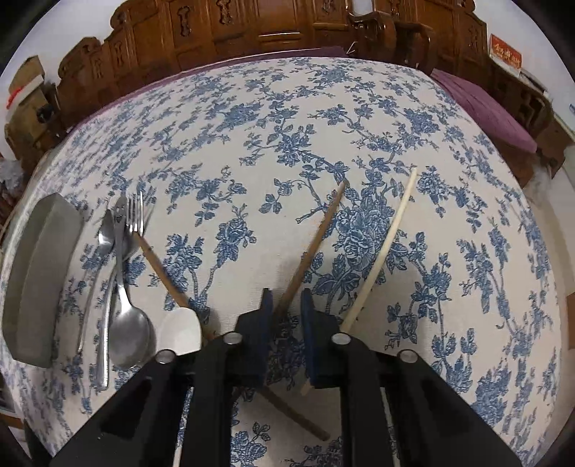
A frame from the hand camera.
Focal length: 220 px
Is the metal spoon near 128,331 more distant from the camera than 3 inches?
yes

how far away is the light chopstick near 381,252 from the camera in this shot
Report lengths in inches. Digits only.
5.4

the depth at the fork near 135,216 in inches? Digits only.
7.0

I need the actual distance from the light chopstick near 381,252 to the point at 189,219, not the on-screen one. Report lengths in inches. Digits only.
5.8

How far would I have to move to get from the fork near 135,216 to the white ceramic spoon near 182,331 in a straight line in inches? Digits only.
5.3

